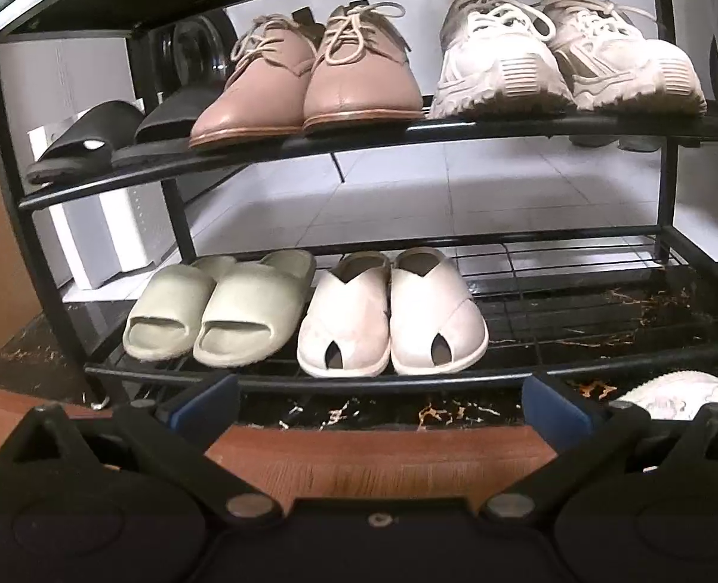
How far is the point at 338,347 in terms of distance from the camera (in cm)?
41.6

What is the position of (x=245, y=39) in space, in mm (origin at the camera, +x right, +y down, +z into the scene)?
(-99, -211, 326)

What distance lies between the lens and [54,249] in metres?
0.790

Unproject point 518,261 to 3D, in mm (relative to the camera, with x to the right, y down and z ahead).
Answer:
(244, -46, 651)

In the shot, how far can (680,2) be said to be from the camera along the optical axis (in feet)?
3.620

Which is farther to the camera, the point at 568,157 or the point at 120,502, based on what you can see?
the point at 568,157

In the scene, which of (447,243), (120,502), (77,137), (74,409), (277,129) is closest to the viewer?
(120,502)

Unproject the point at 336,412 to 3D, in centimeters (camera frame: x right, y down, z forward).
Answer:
(-2.3, 11.9, 43.0)

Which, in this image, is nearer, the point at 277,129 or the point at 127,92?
the point at 277,129

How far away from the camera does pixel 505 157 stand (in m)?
1.248

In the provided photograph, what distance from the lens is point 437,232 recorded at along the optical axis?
81.2 centimetres

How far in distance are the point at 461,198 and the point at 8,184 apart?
86.8 cm

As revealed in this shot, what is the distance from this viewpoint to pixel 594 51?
0.821 ft

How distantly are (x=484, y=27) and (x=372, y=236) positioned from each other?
57.9 centimetres

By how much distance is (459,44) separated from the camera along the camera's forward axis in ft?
0.949

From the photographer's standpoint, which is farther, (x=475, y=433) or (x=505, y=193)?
(x=505, y=193)

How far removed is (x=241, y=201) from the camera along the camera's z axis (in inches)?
48.26

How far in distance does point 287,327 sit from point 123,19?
0.454 metres

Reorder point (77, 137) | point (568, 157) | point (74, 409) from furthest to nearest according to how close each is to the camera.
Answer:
point (568, 157), point (74, 409), point (77, 137)

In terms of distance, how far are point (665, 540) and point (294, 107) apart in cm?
31.1

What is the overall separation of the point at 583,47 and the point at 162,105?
380 millimetres

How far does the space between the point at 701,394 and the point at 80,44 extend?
130.4 centimetres

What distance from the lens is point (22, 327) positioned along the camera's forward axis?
0.689 m
